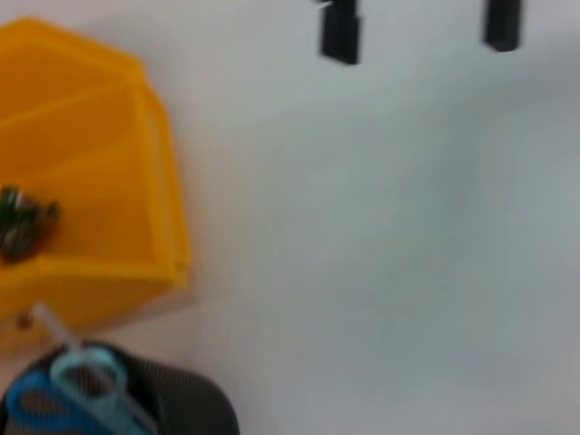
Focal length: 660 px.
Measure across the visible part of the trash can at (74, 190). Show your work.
Physical size: about 16.6 cm
Edge pixels: (74, 33), (74, 327)
Size in the image = 327 - 33 = 294 px
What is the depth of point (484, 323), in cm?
35.7
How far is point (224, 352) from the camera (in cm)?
38.5
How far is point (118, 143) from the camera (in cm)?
44.5
